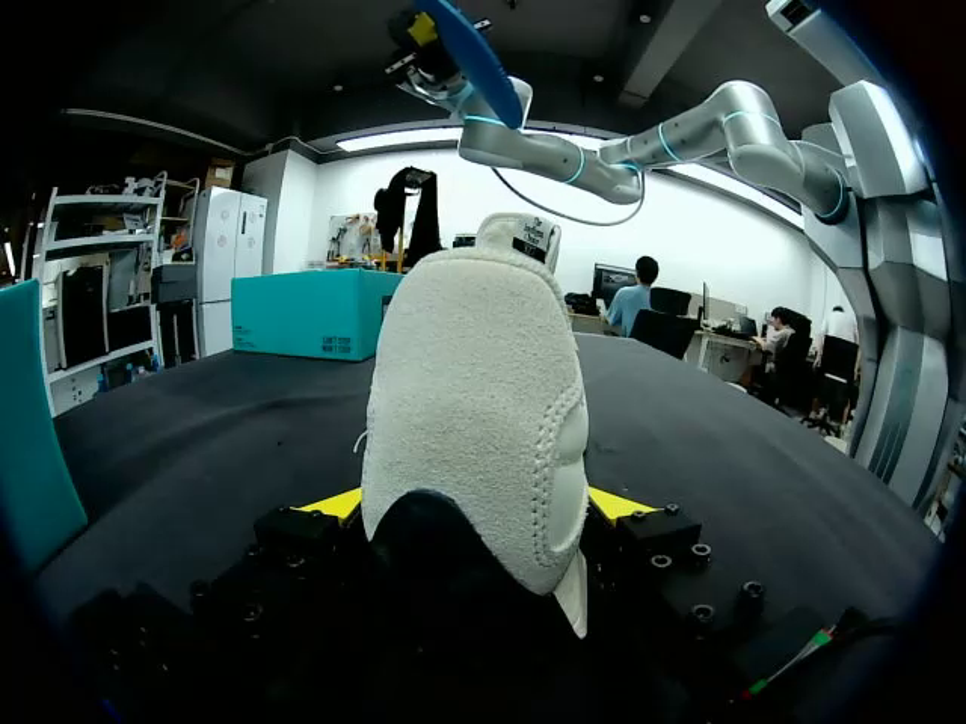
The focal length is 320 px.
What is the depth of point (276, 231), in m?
2.675
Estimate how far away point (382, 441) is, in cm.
6.7
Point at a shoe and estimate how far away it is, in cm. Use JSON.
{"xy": [480, 408], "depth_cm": 6.4}
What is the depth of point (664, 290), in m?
1.667
